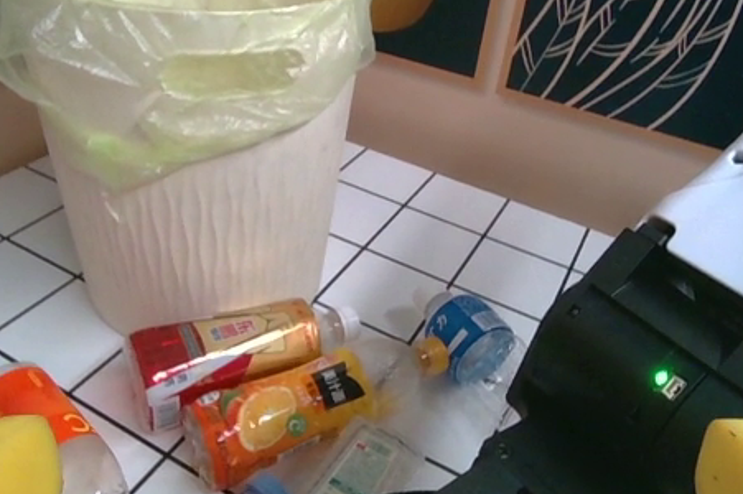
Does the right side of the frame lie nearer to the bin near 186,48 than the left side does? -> No.
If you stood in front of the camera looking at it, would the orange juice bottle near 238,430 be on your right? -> Yes.
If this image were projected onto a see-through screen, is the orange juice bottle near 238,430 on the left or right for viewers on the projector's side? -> Left.
